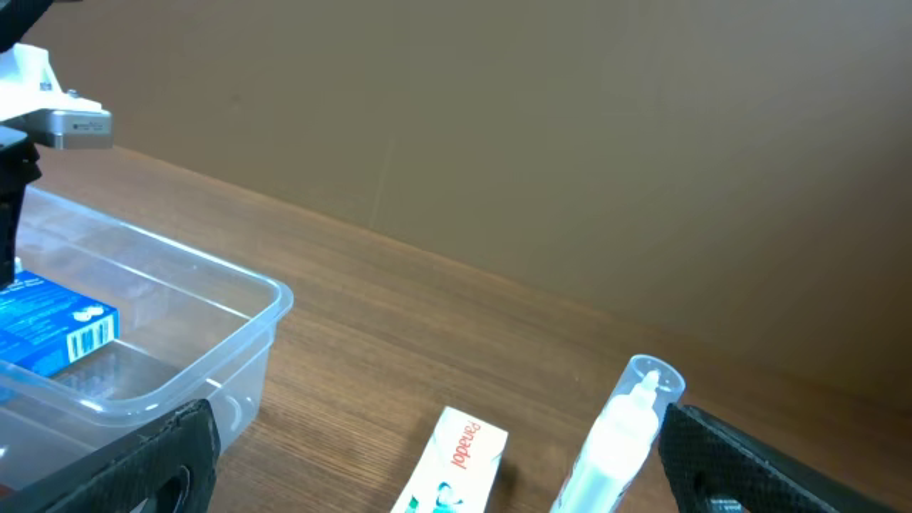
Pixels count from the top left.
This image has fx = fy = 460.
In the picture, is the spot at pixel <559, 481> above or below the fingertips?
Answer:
below
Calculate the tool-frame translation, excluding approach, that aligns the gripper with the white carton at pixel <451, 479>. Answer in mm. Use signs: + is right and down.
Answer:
[-1, 174]
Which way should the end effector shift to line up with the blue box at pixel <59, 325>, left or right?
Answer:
left
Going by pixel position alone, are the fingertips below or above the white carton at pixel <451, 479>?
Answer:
above
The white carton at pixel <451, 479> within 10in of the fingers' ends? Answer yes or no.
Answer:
yes
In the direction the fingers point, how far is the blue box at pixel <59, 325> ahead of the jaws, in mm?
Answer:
182
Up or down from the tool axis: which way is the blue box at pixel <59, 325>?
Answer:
down
